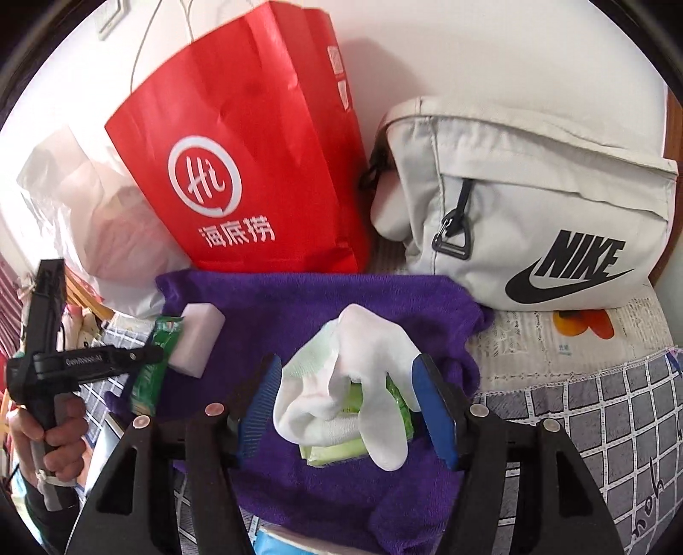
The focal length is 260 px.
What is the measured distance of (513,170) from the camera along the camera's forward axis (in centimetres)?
13.9

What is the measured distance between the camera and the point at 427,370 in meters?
0.099

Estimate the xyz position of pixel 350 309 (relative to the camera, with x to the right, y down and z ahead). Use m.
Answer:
(0.002, 0.012, 0.168)

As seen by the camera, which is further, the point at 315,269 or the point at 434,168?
the point at 315,269

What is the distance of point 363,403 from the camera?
0.426 feet

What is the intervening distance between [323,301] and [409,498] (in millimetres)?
188

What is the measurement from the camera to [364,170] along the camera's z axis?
25.0 centimetres

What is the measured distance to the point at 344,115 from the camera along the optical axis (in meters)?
0.197

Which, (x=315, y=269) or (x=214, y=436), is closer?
(x=214, y=436)

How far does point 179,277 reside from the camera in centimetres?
29.5

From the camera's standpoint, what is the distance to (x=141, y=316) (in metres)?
0.305

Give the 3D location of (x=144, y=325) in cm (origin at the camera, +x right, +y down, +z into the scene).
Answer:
(-31.6, 5.4, 32.0)

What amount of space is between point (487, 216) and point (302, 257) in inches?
6.56

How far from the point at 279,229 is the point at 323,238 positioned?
0.133 ft

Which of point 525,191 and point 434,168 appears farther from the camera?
point 434,168

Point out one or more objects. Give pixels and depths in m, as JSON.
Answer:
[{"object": "grey Nike bag", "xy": [533, 192], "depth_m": 0.139}, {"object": "white sock", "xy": [341, 384], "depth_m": 0.134}, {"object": "pale green packet", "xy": [341, 448], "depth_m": 0.147}]

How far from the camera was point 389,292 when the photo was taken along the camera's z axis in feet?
0.746

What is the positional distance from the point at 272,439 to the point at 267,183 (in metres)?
0.206
